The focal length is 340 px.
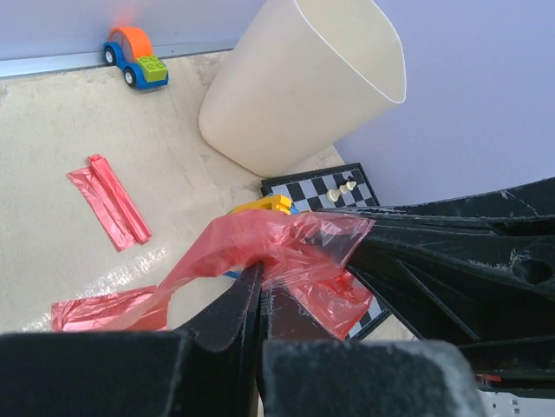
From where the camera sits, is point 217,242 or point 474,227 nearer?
point 474,227

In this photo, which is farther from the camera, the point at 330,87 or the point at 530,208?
the point at 330,87

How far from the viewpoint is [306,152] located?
20.94 inches

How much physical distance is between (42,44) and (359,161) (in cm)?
61.9

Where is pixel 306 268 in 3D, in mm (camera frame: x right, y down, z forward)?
(11, 26, 155)

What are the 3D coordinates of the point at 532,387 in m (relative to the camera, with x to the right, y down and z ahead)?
(0.092, 0.065, 0.123)

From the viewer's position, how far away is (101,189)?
0.421 metres

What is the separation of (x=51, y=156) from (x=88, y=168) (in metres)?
0.041

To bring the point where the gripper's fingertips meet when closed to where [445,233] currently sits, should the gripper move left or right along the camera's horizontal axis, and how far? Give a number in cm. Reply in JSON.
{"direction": "right", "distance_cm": 6.6}

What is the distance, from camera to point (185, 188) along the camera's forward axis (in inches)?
19.60

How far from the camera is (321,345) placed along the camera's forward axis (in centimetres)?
3.3

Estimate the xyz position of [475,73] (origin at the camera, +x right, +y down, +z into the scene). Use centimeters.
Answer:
(34.5, -24.7, 59.9)

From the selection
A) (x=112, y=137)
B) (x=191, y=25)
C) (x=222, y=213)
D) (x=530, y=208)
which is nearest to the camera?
(x=530, y=208)

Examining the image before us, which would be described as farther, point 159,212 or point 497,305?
point 159,212

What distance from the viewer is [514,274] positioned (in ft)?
0.342

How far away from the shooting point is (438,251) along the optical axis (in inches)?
4.62

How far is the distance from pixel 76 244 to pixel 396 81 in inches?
18.37

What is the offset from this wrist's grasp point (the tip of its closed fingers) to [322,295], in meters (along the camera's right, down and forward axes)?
(0.027, 0.016, 0.015)

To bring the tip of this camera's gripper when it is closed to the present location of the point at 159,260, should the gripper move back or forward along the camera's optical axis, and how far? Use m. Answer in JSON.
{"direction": "forward", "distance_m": 0.288}

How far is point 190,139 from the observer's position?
1.758 ft

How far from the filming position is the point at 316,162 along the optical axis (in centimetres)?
72.1

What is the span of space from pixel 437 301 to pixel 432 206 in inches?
1.51

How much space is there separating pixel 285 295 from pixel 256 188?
490mm

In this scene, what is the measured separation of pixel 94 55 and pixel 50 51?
0.189 feet

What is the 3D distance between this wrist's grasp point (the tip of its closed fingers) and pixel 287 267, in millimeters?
12

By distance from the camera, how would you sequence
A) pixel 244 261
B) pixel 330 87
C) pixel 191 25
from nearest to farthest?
pixel 244 261 < pixel 330 87 < pixel 191 25

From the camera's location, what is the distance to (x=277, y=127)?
48.3cm
